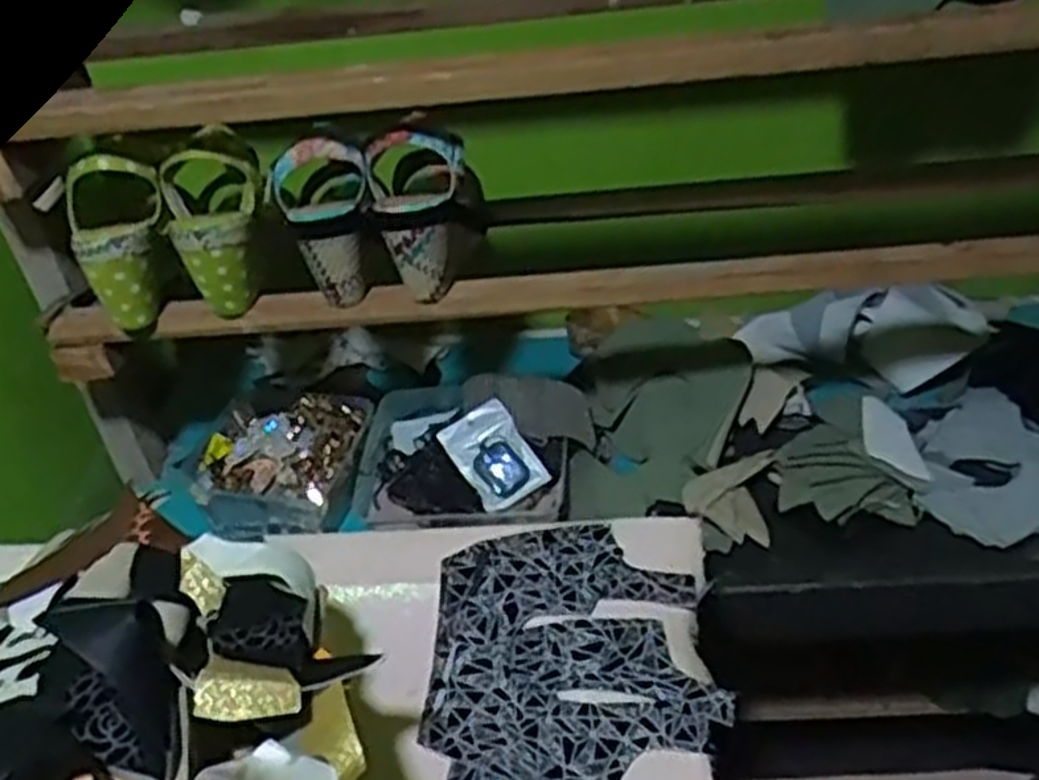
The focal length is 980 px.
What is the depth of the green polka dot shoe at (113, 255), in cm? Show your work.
Edges: (125, 157), (125, 333)
Actual size across the view ~ 14.3 cm
Size in pixels = 333 - 157 = 176 px
Distance from the camera = focal length * actual size / size in pixels = 980 * 14.3 / 176 = 79.6 cm
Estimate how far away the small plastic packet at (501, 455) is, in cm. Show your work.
Edges: (464, 414), (522, 500)
Actual size across the view ~ 9.8 cm
Size in pixels = sqrt((522 - 464)**2 + (500 - 414)**2) = 104 px
Distance from the camera = focal length * actual size / size in pixels = 980 * 9.8 / 104 = 92.3 cm
